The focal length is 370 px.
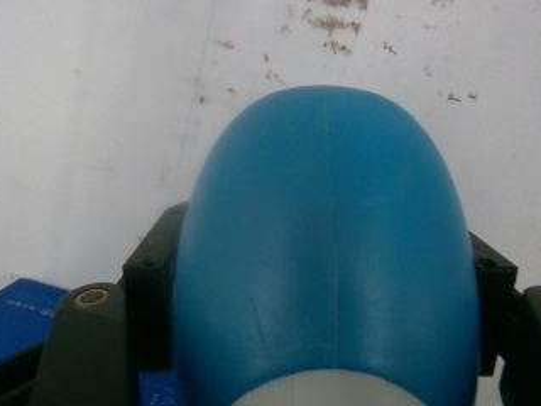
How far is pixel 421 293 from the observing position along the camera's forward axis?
66mm

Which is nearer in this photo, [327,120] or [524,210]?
[327,120]

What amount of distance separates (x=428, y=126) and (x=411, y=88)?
0.023m

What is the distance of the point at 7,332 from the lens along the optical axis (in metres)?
0.196

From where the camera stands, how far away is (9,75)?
208 millimetres

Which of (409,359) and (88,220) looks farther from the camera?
(88,220)

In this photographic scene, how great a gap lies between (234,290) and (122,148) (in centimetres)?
17.6

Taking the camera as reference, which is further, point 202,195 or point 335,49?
point 335,49

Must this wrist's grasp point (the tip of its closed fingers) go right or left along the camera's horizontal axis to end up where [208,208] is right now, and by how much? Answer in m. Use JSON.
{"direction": "left", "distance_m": 0.021}

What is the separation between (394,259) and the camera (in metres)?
0.067

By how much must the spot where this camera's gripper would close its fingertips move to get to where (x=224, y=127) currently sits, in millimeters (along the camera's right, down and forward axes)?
(-35, -51, 96)

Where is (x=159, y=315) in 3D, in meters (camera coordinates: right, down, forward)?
(-0.023, 0.023, 0.076)

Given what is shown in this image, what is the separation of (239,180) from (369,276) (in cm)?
3.2

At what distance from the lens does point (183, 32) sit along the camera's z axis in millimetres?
197

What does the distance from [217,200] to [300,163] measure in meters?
0.019

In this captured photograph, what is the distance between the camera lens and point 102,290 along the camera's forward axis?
2.89 inches

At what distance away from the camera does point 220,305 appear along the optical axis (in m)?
0.066

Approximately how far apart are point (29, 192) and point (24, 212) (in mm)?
15

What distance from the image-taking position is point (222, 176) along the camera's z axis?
0.080 m

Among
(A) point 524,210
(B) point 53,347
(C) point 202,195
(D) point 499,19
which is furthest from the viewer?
(A) point 524,210

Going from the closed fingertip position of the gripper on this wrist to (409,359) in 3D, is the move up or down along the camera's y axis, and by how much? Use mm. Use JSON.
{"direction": "down", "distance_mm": 18}

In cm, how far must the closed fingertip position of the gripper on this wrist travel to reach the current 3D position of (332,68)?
12.0

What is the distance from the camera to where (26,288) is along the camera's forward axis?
0.765 ft

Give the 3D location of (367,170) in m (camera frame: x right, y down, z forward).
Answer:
(0.020, -0.007, 0.076)

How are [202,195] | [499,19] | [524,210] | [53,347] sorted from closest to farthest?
[53,347], [202,195], [499,19], [524,210]

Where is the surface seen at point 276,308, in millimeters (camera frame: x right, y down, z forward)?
(1, 18, 63)

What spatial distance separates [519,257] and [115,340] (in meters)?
0.241
